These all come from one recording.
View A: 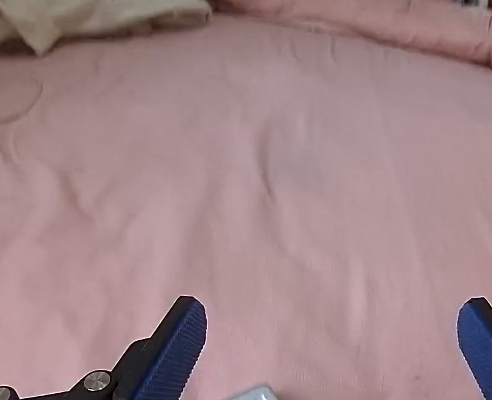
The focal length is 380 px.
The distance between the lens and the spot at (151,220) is 12 inches.
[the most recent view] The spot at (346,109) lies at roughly 20 inches from the camera.
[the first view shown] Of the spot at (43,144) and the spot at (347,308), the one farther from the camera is the spot at (43,144).
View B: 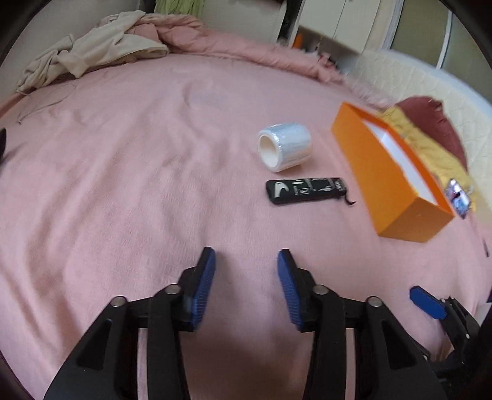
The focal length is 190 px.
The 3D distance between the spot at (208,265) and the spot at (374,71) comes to 70 inches.
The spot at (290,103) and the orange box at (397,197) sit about 12 inches from each other.
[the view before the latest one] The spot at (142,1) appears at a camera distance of 29 inches.
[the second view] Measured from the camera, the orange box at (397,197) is 6 inches away.
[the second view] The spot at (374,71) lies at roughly 38 inches from the camera.
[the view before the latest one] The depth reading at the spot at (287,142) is 17 inches.
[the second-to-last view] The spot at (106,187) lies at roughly 13 inches from the camera.
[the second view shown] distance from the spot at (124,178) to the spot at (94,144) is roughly 3 inches
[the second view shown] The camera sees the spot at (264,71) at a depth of 23 inches.
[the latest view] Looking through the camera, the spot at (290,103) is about 14 inches away.
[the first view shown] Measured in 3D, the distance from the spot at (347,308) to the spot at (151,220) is 7 inches.
